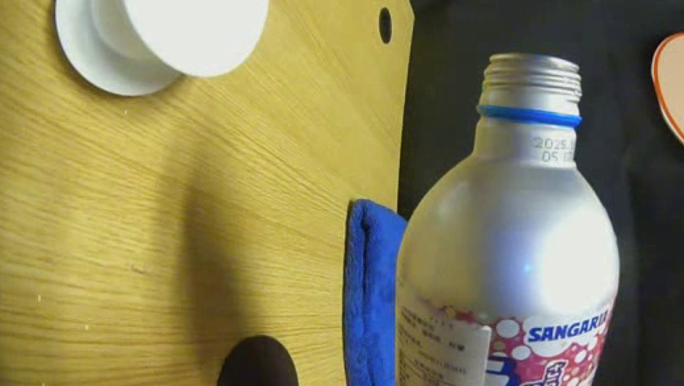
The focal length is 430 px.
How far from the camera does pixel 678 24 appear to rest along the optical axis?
1.317 feet

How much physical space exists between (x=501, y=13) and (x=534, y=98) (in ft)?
1.843

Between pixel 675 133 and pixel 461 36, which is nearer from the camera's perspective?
pixel 675 133

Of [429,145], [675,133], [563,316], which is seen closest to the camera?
[563,316]

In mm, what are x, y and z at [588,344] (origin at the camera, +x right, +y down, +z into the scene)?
(56, 42, 80)

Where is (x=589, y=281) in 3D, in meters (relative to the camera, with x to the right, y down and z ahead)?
(0.053, 0.022, 0.078)

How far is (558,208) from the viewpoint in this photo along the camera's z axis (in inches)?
3.23

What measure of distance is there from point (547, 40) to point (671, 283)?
40.7cm

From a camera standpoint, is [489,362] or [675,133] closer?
[489,362]

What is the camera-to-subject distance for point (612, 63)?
44.7 centimetres

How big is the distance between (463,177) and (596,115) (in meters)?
0.461

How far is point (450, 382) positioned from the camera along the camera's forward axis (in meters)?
0.089

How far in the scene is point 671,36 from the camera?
403 millimetres

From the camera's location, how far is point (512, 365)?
0.263 feet

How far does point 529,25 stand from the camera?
517 millimetres

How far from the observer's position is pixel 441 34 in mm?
585

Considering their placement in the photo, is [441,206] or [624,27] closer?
[441,206]

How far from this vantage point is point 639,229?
0.370 meters

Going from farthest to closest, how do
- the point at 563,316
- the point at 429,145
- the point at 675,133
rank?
the point at 429,145
the point at 675,133
the point at 563,316

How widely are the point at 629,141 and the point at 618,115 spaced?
0.149 ft

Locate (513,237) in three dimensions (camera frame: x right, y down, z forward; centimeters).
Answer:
(3.5, 1.1, 8.1)

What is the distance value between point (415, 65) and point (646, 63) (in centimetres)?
33.4
